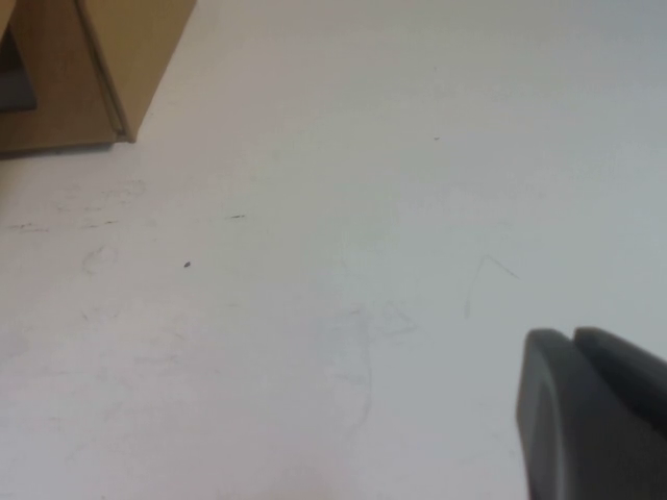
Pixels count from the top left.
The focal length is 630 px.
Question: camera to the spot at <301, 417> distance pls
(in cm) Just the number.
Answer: 27.1

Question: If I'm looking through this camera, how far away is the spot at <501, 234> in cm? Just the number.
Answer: 35.2

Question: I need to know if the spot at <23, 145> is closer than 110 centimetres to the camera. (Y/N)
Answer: Y

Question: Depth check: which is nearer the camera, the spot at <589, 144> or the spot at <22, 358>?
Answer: spot at <22, 358>

